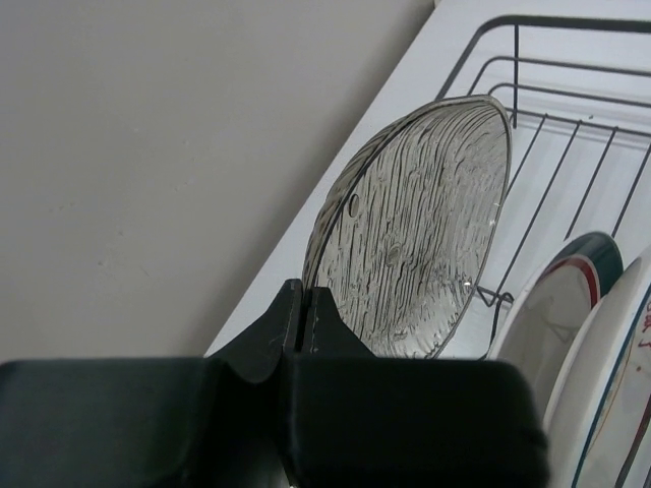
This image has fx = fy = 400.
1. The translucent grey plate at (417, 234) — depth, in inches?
7.6 inches
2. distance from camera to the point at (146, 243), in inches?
14.1 inches
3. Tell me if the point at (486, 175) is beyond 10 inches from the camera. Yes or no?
No
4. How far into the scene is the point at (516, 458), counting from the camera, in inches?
1.1 inches
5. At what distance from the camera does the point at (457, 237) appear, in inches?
8.4 inches
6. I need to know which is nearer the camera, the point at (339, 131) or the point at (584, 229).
The point at (584, 229)
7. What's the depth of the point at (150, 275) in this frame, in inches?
14.7 inches
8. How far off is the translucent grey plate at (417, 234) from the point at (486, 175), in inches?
2.0 inches
